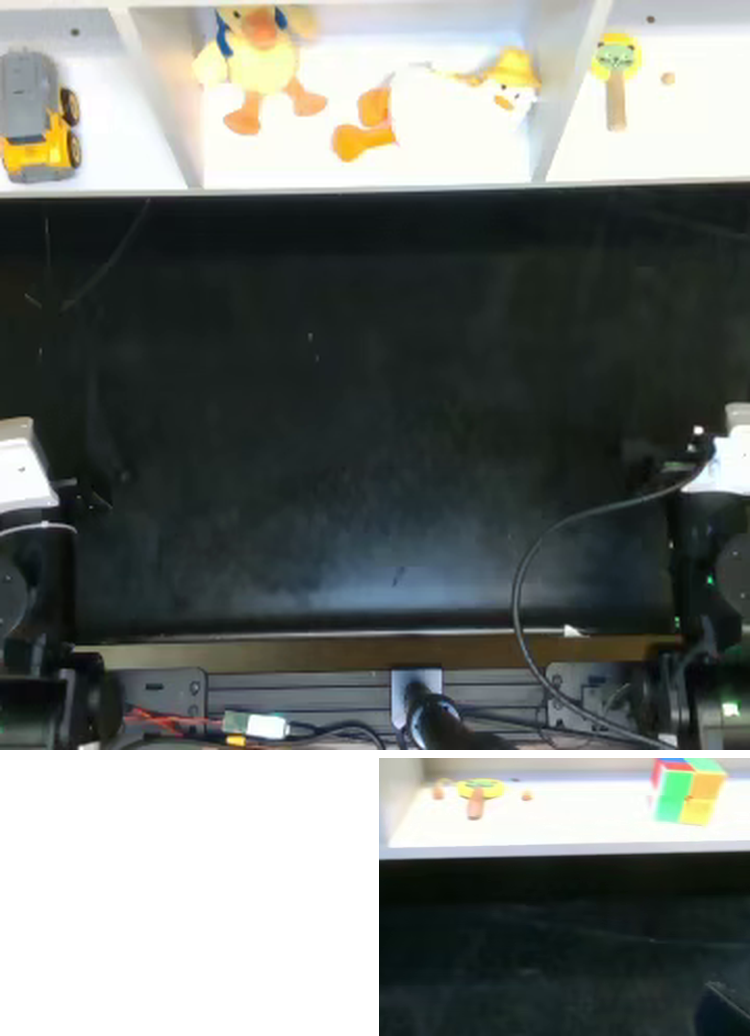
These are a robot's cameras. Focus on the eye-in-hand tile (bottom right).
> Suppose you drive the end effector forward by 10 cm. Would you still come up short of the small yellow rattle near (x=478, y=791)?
Yes
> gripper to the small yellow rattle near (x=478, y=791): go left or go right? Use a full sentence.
With respect to the fingers, the small yellow rattle near (x=478, y=791) is located on the left.
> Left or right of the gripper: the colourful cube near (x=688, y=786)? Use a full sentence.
Relative to my fingers, the colourful cube near (x=688, y=786) is on my right.
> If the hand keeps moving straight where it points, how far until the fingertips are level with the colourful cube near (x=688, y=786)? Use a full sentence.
The forward distance from the fingertips along the gripper's pointing direction to the colourful cube near (x=688, y=786) is 24.1 cm.
